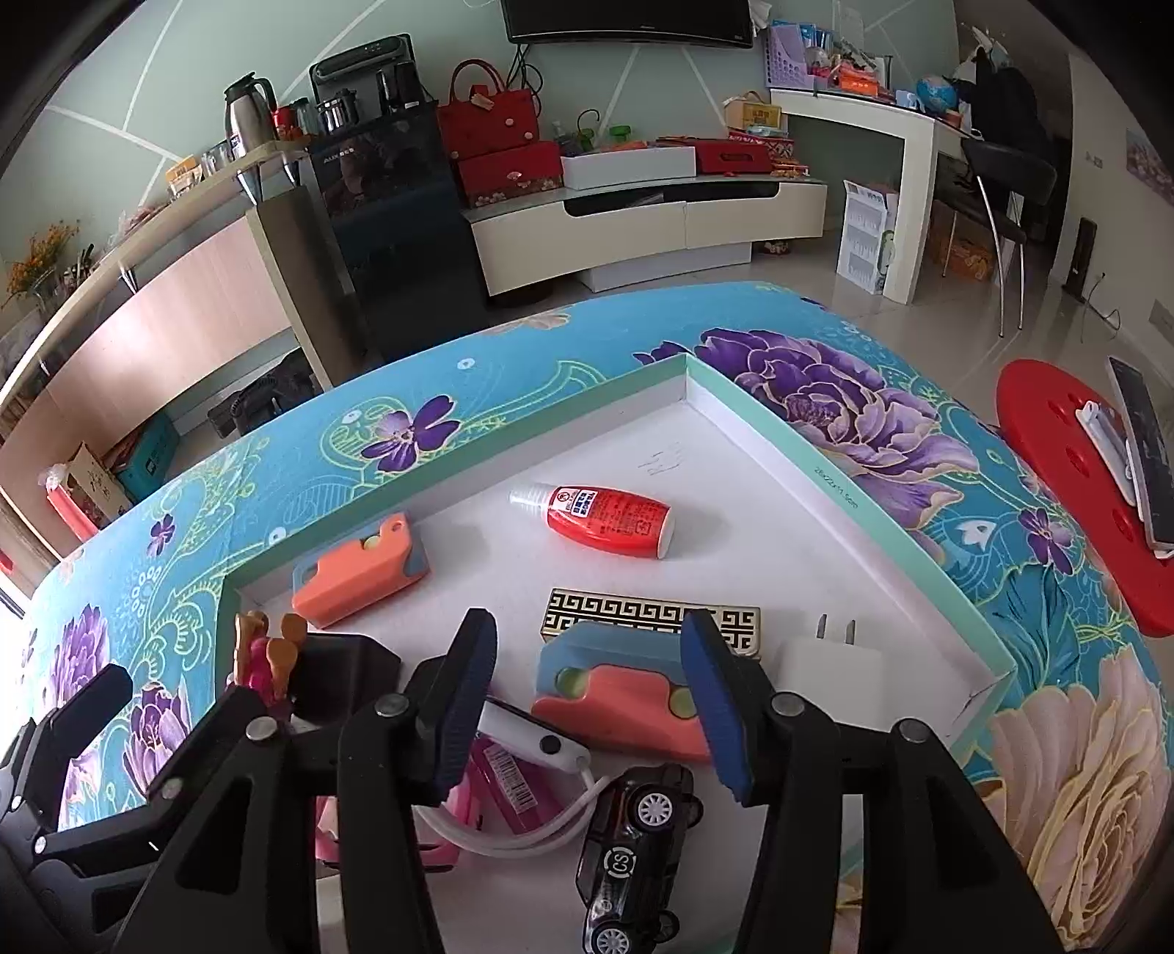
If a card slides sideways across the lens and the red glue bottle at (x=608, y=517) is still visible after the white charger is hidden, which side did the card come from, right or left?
right

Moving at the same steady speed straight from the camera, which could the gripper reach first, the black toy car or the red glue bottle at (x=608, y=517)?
the black toy car

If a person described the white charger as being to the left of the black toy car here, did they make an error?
yes

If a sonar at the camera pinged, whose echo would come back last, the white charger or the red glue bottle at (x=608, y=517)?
the red glue bottle

